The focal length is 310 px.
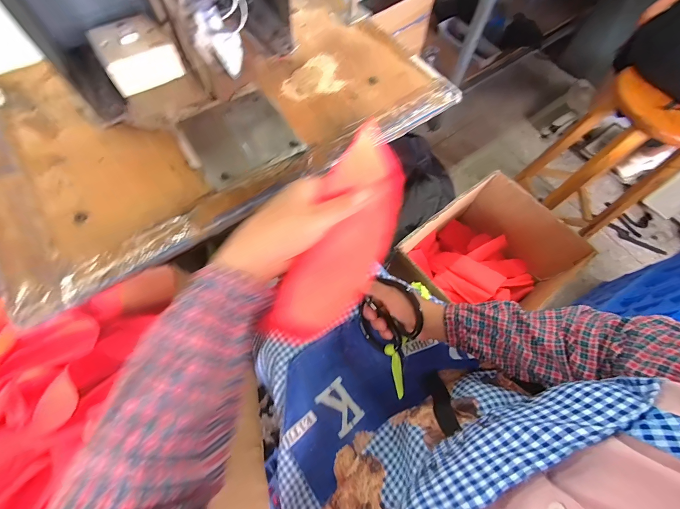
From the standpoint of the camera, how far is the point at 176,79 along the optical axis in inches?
17.09

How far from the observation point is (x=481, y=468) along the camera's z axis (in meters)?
0.22

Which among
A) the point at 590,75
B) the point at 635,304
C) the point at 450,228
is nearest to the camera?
the point at 635,304

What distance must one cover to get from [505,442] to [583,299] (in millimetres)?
1071

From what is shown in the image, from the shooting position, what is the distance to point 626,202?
934mm

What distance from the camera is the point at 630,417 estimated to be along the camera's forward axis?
0.631 ft

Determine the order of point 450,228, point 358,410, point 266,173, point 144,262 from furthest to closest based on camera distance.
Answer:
point 450,228
point 358,410
point 266,173
point 144,262

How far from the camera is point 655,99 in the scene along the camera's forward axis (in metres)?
0.75

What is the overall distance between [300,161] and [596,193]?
1.56 m

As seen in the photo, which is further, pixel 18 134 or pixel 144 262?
pixel 18 134

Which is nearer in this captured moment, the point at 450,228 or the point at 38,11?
the point at 38,11

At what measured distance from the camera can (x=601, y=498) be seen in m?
0.17

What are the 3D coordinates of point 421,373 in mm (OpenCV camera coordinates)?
(122, 177, 458)

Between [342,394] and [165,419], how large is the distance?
10.89 inches

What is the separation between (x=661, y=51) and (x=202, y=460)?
1.25 meters

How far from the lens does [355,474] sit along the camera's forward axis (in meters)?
0.37

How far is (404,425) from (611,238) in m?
1.33

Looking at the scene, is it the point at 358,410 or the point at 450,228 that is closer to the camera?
the point at 358,410

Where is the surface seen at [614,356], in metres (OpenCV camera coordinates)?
(0.276, 0.103, 0.308)

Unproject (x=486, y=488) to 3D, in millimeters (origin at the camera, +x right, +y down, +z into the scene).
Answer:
(96, 153, 200)

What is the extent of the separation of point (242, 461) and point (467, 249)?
0.89 metres

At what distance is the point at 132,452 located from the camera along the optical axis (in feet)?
0.60

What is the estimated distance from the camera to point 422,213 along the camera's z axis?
46.54 inches
